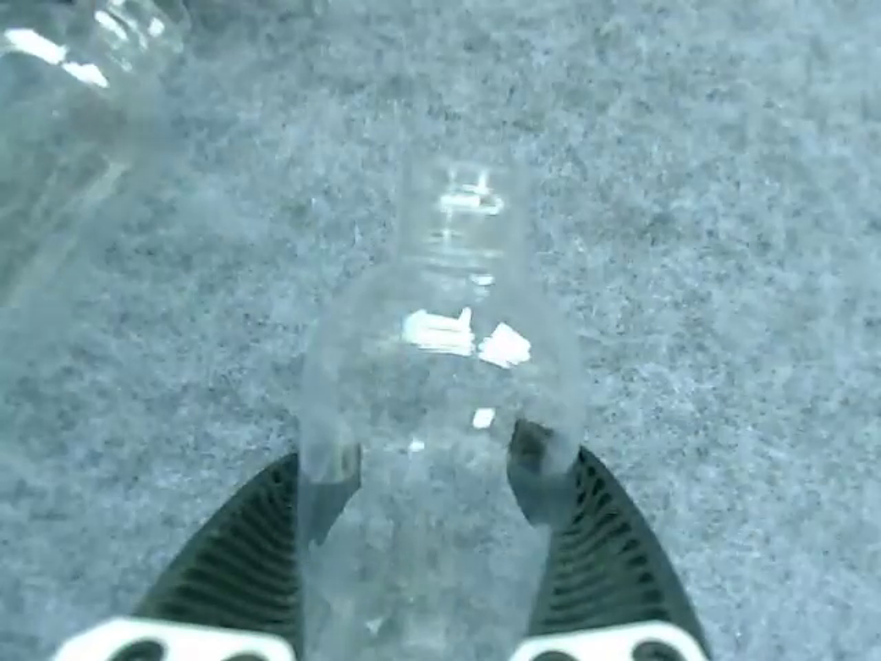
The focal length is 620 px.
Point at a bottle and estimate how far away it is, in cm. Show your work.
Position in the image: (442, 413)
Opposite edges: (304, 405), (581, 419)
Span in the image = √((581 - 304)² + (419 - 405)²) = 277 px
Physical span ≈ 6.3 cm
Distance = focal length × physical span / span in the image = 620 × 6.3 / 277 = 14.1 cm
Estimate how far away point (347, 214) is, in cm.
14.6
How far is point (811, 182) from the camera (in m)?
0.162
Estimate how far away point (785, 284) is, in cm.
15.6
